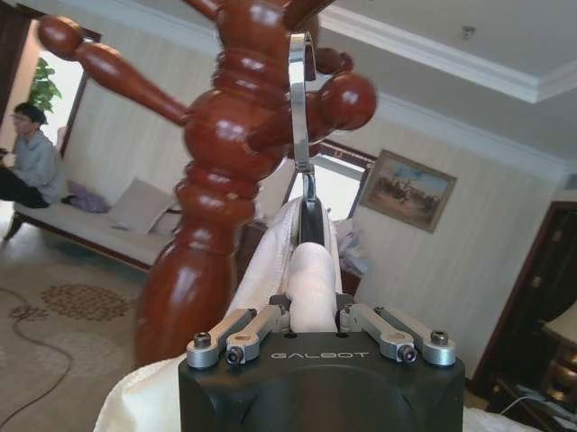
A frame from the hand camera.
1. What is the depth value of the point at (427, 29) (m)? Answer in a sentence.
The estimated depth of the point at (427, 29) from the camera is 2.3m.
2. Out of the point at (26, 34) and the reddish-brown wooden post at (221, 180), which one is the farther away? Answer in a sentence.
Seen from the camera, of the point at (26, 34) and the reddish-brown wooden post at (221, 180) the further one is the point at (26, 34).
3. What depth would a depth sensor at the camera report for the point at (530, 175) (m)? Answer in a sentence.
Looking through the camera, the point at (530, 175) is about 3.4m away.
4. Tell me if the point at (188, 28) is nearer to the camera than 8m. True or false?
True.
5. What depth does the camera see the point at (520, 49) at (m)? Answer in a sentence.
The point at (520, 49) has a depth from the camera of 2.1m.
